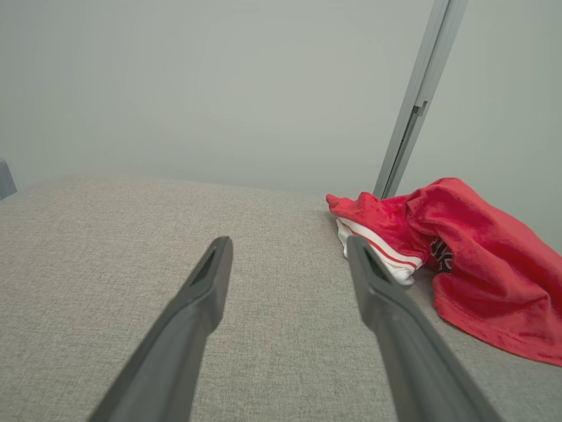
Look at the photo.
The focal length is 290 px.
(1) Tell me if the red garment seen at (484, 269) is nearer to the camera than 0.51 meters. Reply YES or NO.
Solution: YES
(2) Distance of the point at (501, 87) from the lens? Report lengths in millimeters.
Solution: Roughly 640 millimeters
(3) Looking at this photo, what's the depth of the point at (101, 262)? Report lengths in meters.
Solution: Roughly 0.266 meters
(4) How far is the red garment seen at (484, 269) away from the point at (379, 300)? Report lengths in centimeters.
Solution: Roughly 19.5 centimeters
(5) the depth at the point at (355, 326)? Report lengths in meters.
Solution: Roughly 0.226 meters
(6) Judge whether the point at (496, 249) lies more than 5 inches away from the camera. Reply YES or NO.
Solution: YES
